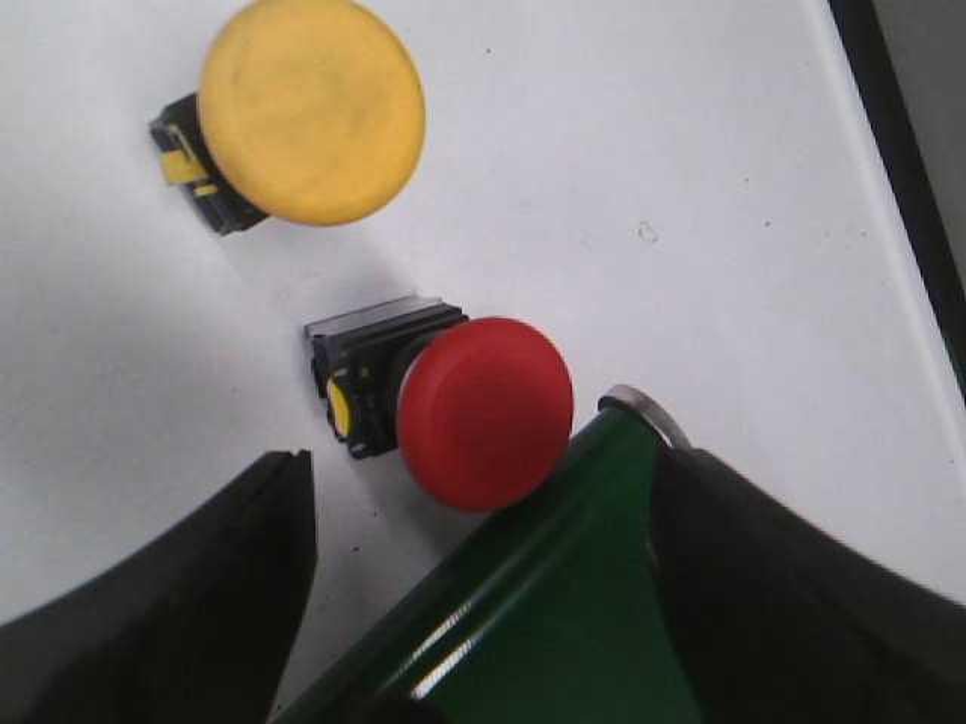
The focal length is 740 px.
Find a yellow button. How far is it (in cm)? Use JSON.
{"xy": [310, 94], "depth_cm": 12.3}
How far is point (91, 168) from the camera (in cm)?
17.5
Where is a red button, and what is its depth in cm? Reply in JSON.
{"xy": [485, 418], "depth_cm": 14.4}
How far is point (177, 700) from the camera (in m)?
0.075
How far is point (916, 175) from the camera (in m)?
0.310
